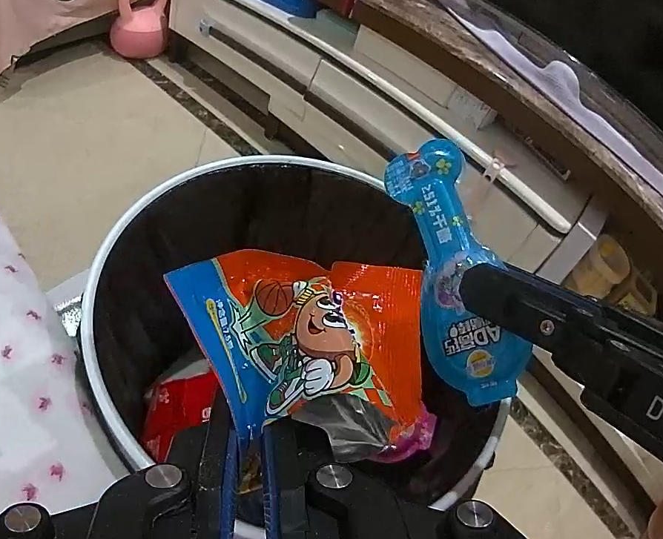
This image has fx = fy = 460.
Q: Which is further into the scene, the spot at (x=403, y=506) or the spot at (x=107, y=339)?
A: I'd go with the spot at (x=107, y=339).
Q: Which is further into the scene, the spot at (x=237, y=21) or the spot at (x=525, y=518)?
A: I'd go with the spot at (x=237, y=21).
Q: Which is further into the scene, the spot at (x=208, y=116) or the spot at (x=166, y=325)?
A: I'd go with the spot at (x=208, y=116).
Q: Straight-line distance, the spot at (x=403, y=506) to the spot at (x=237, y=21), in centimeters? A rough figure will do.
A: 112 cm
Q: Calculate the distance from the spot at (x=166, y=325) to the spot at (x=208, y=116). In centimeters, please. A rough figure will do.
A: That's roughly 98 cm.
